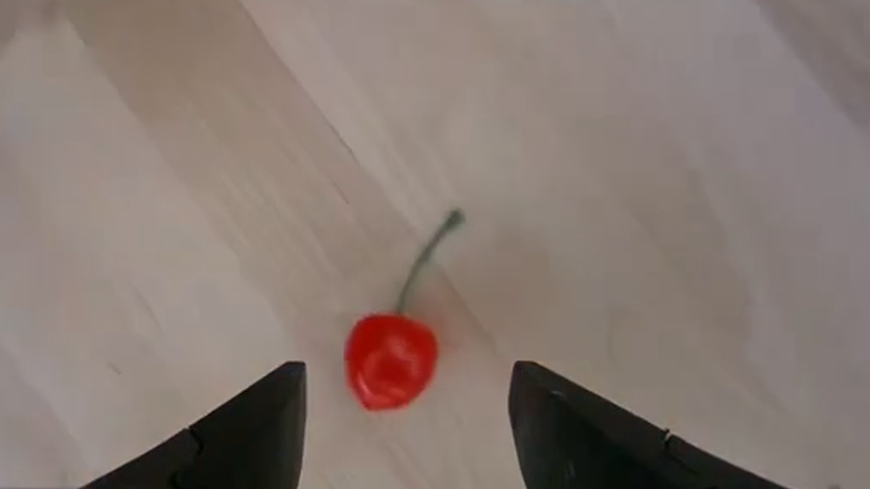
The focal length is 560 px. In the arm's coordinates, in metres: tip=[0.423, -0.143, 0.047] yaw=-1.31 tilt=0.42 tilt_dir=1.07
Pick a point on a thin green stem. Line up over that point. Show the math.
Thin green stem: at (453, 219)
Where the gripper would land: (435, 365)
Error right in the image ≈ 0.002 m
Error up in the image ≈ 0.035 m
Image right, in the arm's axes = (cos(yaw), sin(yaw)) = (cos(-1.31), sin(-1.31)) = (0.258, -0.966)
Image up, in the arm's axes = (-sin(yaw), cos(yaw)) = (0.966, 0.258)
Move = error right · image right + error up · image up = 0.002 · (0.258, -0.966) + 0.035 · (0.966, 0.258) = (0.034, 0.007) m
Goal = tip + move = (0.423, -0.143) + (0.034, 0.007) = (0.457, -0.136) m
Length of the move = √(0.034² + 0.007²) = 0.035 m
Already lined up (within 0.02 m)? 0.035 ≥ 0.02, so no
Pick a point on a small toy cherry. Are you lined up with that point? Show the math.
Small toy cherry: at (393, 342)
Where the gripper would land: (435, 365)
Error right in the image ≈ -0.010 m
Error up in the image ≈ 0.006 m
Image right, in the arm's axes = (cos(yaw), sin(yaw)) = (cos(-1.31), sin(-1.31)) = (0.258, -0.966)
Image up, in the arm's axes = (-sin(yaw), cos(yaw)) = (0.966, 0.258)
Move = error right · image right + error up · image up = -0.010 · (0.258, -0.966) + 0.006 · (0.966, 0.258) = (0.003, 0.011) m
Goal = tip + move = (0.423, -0.143) + (0.003, 0.011) = (0.426, -0.132) m
Length of the move = √(0.003² + 0.011²) = 0.011 m
Lined up (within 0.02 m)? 0.011 < 0.02, so yes
